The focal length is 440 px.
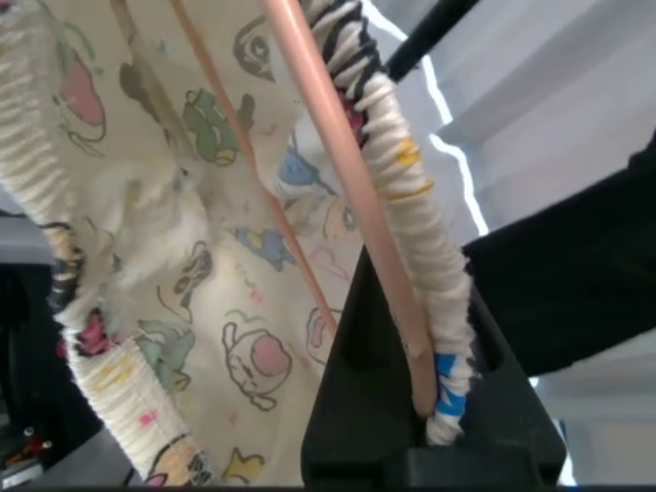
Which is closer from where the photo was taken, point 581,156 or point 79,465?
point 79,465

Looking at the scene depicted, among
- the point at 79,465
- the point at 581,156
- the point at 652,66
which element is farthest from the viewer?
the point at 581,156

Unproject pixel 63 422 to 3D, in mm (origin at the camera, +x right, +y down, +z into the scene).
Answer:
(-380, 256, 668)

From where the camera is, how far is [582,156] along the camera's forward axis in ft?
3.978

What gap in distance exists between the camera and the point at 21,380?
0.678 m

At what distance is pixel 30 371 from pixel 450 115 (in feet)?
4.783

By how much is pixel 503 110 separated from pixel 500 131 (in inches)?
3.44

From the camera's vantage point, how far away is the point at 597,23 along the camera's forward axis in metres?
1.068

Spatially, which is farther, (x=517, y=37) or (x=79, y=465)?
(x=517, y=37)

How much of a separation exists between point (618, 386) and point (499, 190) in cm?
71.6

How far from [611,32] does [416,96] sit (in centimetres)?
67.0

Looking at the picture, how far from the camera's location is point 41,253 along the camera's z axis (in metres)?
0.729

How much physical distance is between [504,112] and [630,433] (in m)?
1.027

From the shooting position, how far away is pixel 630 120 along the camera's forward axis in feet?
3.493

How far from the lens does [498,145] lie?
1493 mm

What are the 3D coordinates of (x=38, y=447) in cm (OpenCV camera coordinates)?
(-40.6, 28.5, 65.5)

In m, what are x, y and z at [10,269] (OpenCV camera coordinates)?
(-0.475, 0.036, 0.701)

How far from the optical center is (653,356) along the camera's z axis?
1042 mm

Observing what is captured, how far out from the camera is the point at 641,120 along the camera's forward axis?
1.032 metres

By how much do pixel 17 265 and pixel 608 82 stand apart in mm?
1367

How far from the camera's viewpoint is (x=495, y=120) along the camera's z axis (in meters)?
1.444

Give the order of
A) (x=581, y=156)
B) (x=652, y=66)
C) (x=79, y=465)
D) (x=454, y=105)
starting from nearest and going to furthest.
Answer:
1. (x=79, y=465)
2. (x=652, y=66)
3. (x=581, y=156)
4. (x=454, y=105)

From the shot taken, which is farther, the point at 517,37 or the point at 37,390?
the point at 517,37
